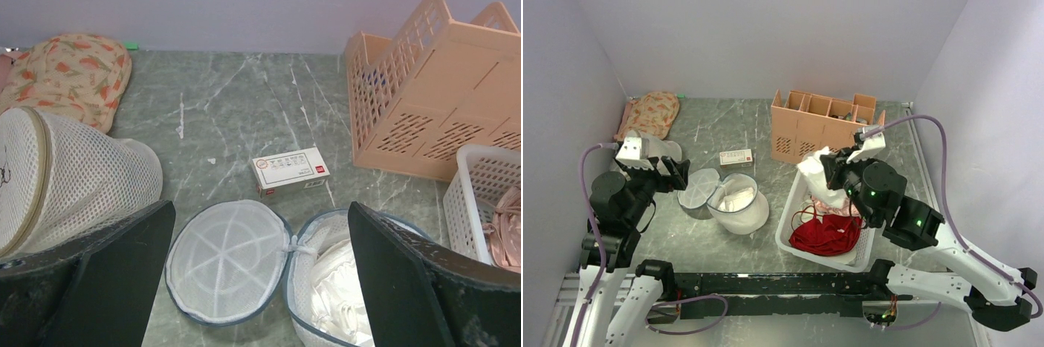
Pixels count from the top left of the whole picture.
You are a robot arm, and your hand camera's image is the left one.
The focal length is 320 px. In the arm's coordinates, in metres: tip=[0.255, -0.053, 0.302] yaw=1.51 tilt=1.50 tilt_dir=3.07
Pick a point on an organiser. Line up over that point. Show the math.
Organiser: at (480, 101)
Where the gripper would land: (230, 314)
Gap right in the image ≈ 0.296 m
Gap up in the image ≈ 0.242 m
Image right, in the arm's axes = (cos(yaw), sin(yaw)) = (cos(1.51), sin(1.51)) = (0.061, 0.998)
Image up, in the arm's axes = (-sin(yaw), cos(yaw)) = (-0.998, 0.061)
Move = gap right · image right + gap up · image up = 0.296 · (0.061, 0.998) + 0.242 · (-0.998, 0.061) = (-0.223, 0.310) m
Target = tip + move = (0.255, -0.053) + (-0.223, 0.310) = (0.032, 0.257) m
Distance to move = √((-0.223)² + 0.310²) = 0.382 m
Lined up before the move (within 0.02 m)? 0.382 ≥ 0.02, so no
